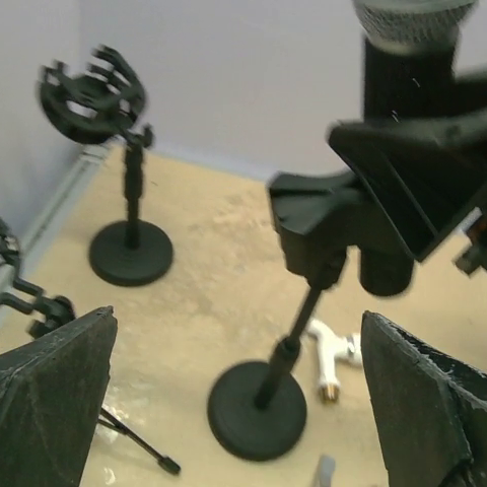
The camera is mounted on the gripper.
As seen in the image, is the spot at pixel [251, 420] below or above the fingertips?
below
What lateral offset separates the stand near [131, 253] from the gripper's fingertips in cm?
left: 16.1 cm
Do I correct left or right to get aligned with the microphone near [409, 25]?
right
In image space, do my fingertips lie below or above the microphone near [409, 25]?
below
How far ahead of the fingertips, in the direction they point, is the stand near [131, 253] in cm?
29.0 cm
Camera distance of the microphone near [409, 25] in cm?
15.6 cm
